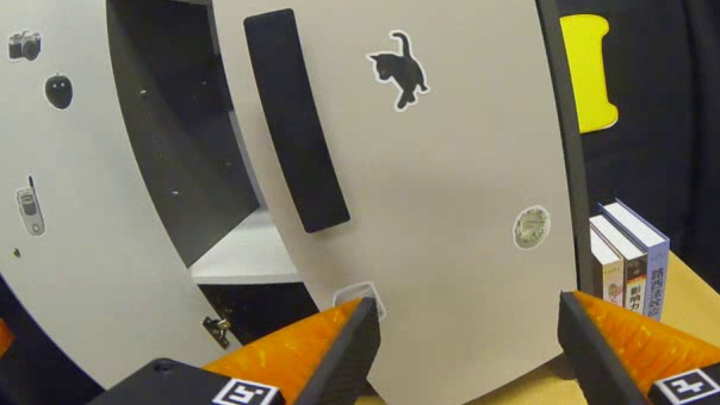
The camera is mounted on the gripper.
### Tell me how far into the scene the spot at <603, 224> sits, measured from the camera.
49.4 cm

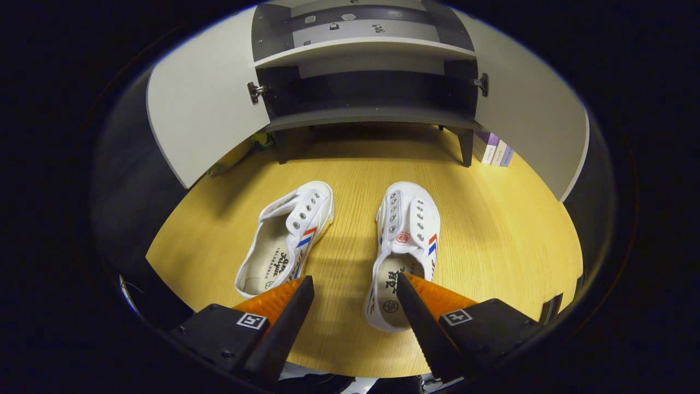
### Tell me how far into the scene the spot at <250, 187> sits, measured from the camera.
37.6 cm

